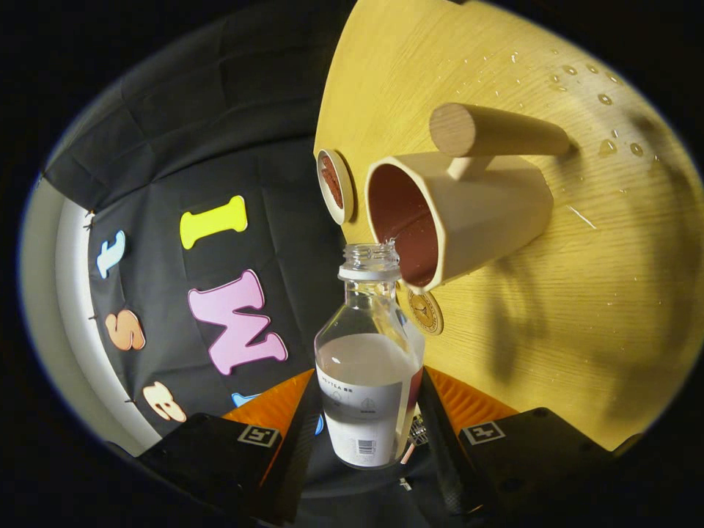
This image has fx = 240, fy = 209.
Q1. Am I right that pixel (258, 304) is closer to the camera than pixel (312, 166), or not? Reply YES or NO.
A1. YES

Q2. how far away is pixel (200, 392) from the camera in this shot
Use millimeters.
A2. Its depth is about 641 mm.

Q3. Tell me whether pixel (537, 180) is closer to the camera than pixel (511, 383). Reply YES or NO.
A3. YES

Q4. If you stretched a string from pixel (511, 383) straight to pixel (258, 304), how long would it be (millimeters)?
A4. About 738 mm, straight-line.

